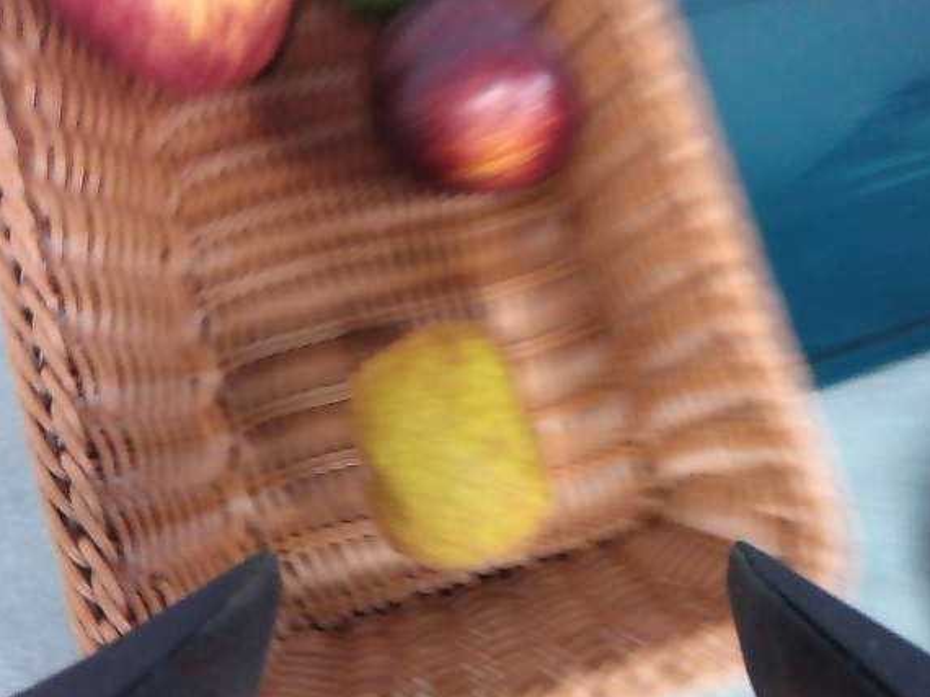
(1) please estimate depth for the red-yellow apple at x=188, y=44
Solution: 211 millimeters
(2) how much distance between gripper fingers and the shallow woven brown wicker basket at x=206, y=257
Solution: 177 millimeters
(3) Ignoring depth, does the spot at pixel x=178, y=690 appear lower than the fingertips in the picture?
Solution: Yes
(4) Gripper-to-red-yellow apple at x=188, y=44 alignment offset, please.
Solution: Left: 91 millimeters; up: 89 millimeters
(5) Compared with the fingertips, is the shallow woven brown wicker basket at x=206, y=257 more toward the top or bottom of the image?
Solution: Top
